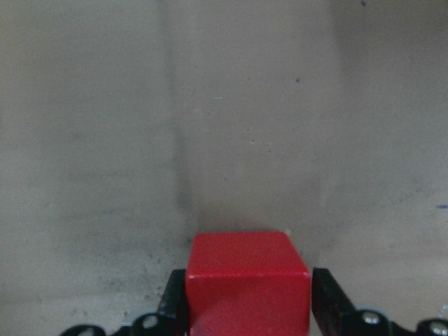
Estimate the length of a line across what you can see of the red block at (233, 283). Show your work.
True span ≈ 4.8 cm
Edges: (185, 283), (310, 283)
Span in pixels = 310 - 185 = 125 px
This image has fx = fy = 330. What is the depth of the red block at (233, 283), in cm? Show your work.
Distance = focal length * true span / span in pixels = 330 * 4.8 / 125 = 12.7 cm
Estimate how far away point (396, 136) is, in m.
0.167
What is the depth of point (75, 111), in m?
0.163
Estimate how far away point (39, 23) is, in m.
0.157
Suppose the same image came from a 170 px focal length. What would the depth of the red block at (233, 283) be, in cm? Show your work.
Distance = focal length * true span / span in pixels = 170 * 4.8 / 125 = 6.5 cm
